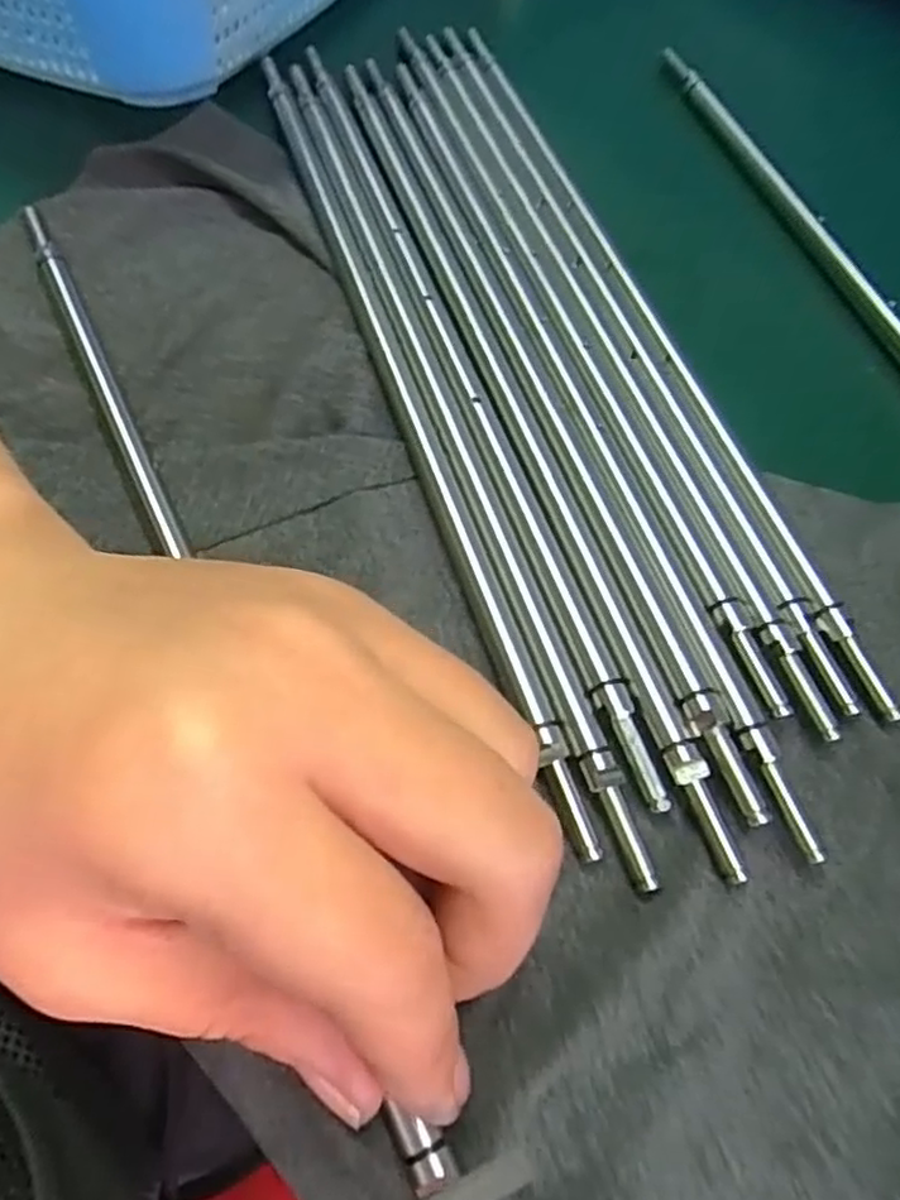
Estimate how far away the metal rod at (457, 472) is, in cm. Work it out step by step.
Edges: (308, 53), (648, 892)
True size ≈ 23.7 cm
Apparent size = √((648 − 308)² + (892 − 53)²) = 905 px
Focal length ≈ 810 px
Depth = focal length × true size / apparent size = 810 × 23.7 / 905 = 21.2 cm
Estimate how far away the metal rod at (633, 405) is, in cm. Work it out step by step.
Edges: (410, 36), (821, 857)
True size ≈ 24.4 cm
Apparent size = √((821 − 410)² + (857 − 36)²) = 918 px
Depth = focal length × true size / apparent size = 810 × 24.4 / 918 = 21.5 cm
